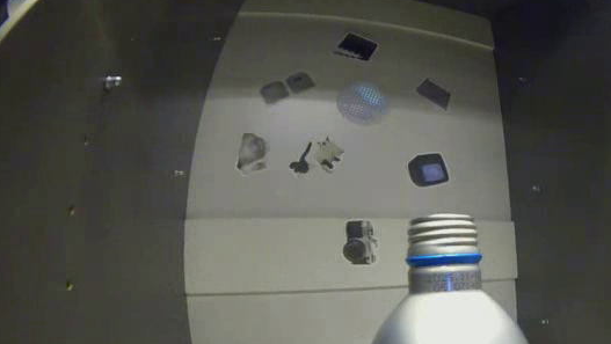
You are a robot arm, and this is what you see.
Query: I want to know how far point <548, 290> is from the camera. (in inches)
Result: About 11 in
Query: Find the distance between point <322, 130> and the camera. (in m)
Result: About 0.38 m
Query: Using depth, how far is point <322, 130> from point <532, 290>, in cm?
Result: About 29 cm
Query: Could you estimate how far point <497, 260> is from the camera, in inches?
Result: About 13 in
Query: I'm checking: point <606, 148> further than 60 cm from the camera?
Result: No
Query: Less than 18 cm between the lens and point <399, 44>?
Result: No
